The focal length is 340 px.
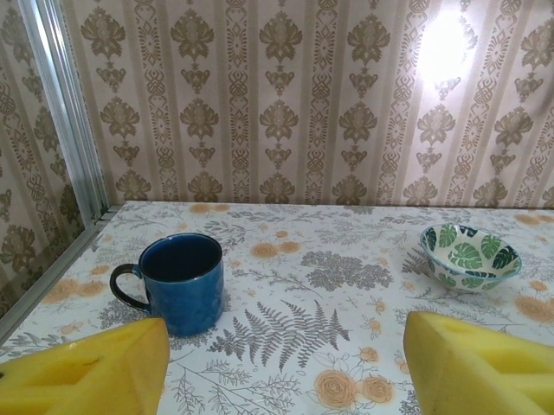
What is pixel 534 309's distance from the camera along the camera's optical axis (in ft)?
1.390

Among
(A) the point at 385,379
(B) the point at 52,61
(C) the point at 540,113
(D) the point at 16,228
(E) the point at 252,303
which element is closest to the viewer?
(A) the point at 385,379

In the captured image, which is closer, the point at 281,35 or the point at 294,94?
the point at 281,35

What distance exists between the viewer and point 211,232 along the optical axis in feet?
1.867

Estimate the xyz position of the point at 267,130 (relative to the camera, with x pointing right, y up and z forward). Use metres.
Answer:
(-0.023, 0.141, 0.610)

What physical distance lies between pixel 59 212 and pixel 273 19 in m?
0.485

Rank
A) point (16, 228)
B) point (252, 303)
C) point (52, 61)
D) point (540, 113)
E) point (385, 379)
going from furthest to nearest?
1. point (540, 113)
2. point (52, 61)
3. point (16, 228)
4. point (252, 303)
5. point (385, 379)

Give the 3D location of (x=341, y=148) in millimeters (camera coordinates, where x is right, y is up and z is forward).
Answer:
(114, 111, 625)

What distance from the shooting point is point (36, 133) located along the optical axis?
522 millimetres

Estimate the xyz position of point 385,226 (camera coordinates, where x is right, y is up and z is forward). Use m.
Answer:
(0.188, -0.032, 0.598)

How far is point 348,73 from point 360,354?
435mm

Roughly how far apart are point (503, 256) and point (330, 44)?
408mm

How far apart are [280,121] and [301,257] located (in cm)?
24.9

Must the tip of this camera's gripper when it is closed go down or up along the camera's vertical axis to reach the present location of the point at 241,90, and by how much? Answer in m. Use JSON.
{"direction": "up", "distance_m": 0.237}

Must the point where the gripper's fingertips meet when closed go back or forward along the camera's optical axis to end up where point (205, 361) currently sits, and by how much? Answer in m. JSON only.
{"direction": "forward", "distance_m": 0.256}

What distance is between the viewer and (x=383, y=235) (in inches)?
22.41

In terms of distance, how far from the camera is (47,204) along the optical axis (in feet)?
1.806

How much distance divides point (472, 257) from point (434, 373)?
47.7 centimetres

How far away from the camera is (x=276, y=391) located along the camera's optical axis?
323 mm

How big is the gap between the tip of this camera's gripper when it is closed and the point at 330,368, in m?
0.288

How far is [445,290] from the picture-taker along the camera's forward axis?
45.2 centimetres

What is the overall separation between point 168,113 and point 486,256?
55.9cm

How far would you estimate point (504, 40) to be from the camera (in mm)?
538

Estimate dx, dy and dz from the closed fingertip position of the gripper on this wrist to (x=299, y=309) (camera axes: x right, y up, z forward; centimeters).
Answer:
(2.2, -9.2, 32.3)

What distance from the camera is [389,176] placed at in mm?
651

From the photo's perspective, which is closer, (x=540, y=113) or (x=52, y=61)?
(x=52, y=61)

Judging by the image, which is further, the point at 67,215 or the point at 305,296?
the point at 67,215
